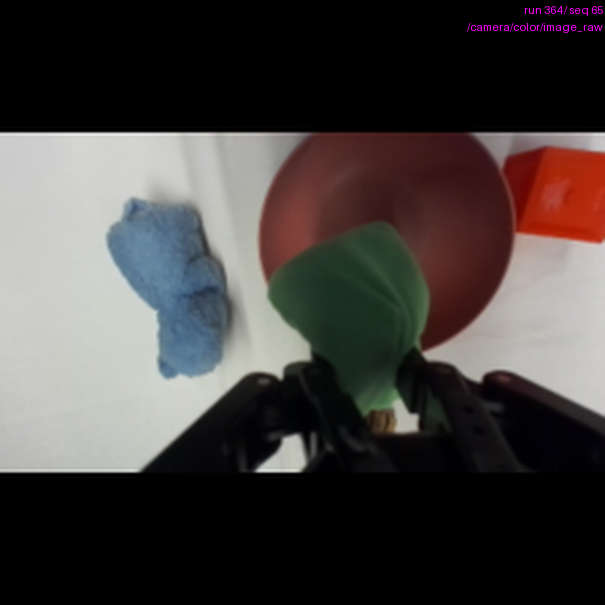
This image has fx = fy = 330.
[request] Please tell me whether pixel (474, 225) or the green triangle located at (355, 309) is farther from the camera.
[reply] pixel (474, 225)
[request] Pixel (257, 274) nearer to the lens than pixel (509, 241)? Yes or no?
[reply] no
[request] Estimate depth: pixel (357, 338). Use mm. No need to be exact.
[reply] 139
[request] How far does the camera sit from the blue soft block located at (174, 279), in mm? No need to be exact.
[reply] 273
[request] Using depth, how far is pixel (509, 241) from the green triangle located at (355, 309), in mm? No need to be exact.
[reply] 146
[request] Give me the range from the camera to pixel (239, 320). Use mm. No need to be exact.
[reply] 327
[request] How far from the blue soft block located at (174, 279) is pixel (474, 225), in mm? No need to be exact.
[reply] 240
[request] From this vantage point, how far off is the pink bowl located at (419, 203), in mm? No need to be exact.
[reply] 271
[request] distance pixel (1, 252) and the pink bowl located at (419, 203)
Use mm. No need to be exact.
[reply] 418
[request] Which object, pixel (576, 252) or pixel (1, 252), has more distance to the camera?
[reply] pixel (1, 252)
